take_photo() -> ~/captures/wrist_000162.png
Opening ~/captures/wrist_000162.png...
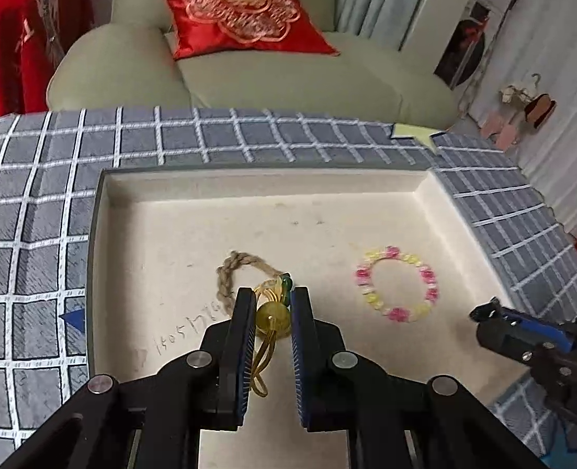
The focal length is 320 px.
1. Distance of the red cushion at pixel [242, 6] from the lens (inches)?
25.1 inches
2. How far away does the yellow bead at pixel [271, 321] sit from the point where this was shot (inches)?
5.0 inches
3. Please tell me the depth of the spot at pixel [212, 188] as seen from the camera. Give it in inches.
9.0 inches
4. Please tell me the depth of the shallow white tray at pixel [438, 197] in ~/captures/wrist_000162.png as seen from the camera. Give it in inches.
11.3 inches
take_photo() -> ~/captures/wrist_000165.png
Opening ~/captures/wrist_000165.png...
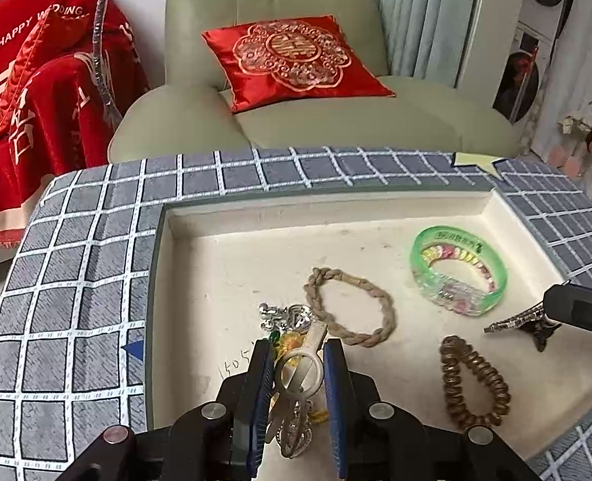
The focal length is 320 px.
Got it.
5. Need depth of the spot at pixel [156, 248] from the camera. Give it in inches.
7.1 inches
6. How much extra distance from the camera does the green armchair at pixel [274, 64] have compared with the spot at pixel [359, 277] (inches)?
19.7 inches
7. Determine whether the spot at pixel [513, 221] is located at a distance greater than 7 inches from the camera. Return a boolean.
True
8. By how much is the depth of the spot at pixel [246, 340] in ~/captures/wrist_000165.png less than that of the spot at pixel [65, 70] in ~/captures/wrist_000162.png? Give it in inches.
8.9 inches
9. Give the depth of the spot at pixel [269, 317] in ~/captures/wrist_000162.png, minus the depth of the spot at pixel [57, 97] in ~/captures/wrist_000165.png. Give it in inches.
-14.5 inches
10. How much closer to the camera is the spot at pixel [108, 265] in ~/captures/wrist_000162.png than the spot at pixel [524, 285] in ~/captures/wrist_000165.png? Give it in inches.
1.8 inches
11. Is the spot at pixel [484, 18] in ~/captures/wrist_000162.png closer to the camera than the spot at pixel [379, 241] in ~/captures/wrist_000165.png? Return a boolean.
False
